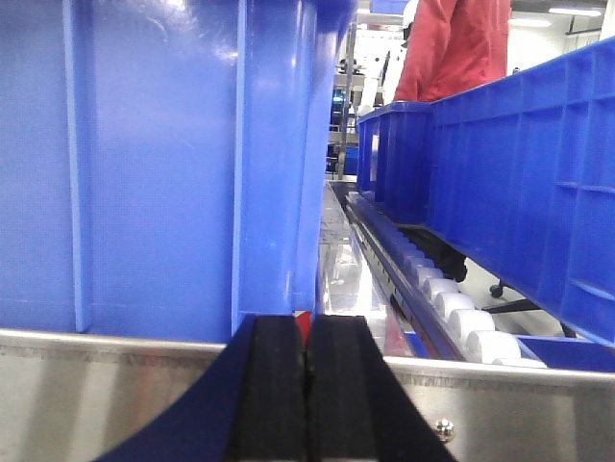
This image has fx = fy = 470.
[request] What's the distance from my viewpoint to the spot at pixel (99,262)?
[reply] 22.2 cm
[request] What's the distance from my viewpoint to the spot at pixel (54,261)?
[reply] 22.2 cm
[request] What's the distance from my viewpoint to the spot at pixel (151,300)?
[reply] 22.8 cm
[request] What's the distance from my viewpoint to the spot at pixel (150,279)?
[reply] 22.5 cm
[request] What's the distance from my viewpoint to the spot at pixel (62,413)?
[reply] 20.8 cm
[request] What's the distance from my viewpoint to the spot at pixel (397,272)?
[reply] 50.7 cm
